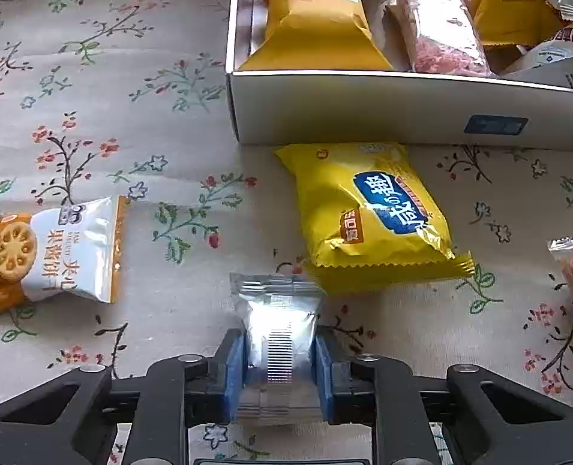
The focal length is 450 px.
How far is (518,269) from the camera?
184 millimetres

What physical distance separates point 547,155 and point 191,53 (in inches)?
8.13

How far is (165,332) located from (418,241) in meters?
0.102

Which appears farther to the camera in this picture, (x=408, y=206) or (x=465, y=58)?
(x=465, y=58)

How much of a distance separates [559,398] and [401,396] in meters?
0.123

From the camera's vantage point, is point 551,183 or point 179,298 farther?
point 551,183

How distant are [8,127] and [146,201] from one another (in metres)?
0.107

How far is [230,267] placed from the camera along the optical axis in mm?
183

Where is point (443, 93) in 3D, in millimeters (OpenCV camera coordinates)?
(67, -60, 177)

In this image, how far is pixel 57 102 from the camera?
22.3 centimetres

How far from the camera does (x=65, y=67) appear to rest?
23.5 cm

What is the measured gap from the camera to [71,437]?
0.213ft

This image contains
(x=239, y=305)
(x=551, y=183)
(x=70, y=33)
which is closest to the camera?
(x=239, y=305)

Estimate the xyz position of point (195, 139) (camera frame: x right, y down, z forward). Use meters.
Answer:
(-0.044, -0.045, 0.212)

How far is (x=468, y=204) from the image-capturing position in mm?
200

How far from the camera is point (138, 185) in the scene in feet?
0.652

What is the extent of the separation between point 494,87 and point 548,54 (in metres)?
0.063

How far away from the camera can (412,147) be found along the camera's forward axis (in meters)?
0.213

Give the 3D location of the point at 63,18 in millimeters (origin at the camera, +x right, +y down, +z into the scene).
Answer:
(-155, -149, 258)

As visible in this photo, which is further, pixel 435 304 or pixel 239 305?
pixel 435 304

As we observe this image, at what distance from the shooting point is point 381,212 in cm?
15.6

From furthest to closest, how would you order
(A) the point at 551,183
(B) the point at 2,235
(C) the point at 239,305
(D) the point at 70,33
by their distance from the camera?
(D) the point at 70,33 → (A) the point at 551,183 → (B) the point at 2,235 → (C) the point at 239,305

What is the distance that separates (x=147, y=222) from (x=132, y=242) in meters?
0.011
